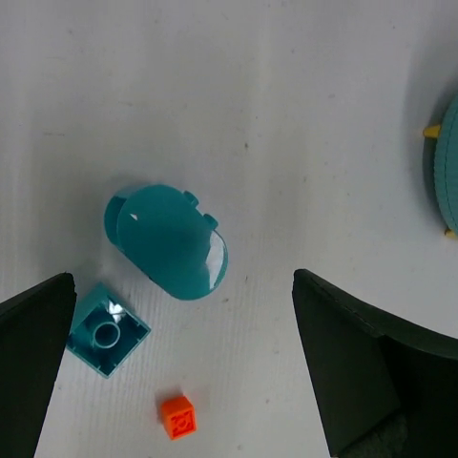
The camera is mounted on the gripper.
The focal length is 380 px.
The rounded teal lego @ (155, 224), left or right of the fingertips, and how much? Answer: Left 1.3 cm.
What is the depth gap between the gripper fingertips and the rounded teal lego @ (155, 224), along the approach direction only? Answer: About 3.1 cm.
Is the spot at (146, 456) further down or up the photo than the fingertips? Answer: Down.
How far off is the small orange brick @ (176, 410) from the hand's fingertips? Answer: About 10.3 cm.
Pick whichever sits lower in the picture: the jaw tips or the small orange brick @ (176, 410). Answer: The small orange brick @ (176, 410).
